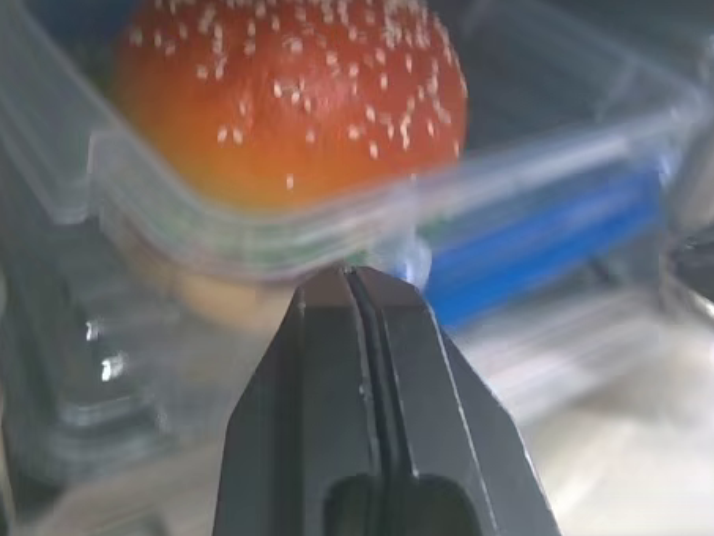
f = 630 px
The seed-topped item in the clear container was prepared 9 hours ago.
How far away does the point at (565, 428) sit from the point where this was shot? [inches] 8.5
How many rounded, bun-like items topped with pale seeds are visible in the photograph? There is one rounded, bun-like item topped with pale seeds.
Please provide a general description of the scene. A dark gripper points towards a clear plastic container holding an orange-brown, bun-like item sprinkled with pale seeds. A bright blue object is visible behind the container's side, and a pale surface lies at the lower right. Much of the image is blurred.
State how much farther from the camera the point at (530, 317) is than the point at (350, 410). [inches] 5.8
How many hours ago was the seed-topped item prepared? The seed-topped item was prepared 9 hours ago.
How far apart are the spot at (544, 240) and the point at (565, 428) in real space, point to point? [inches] 2.7
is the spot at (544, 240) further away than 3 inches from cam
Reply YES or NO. YES
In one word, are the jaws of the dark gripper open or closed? Closed
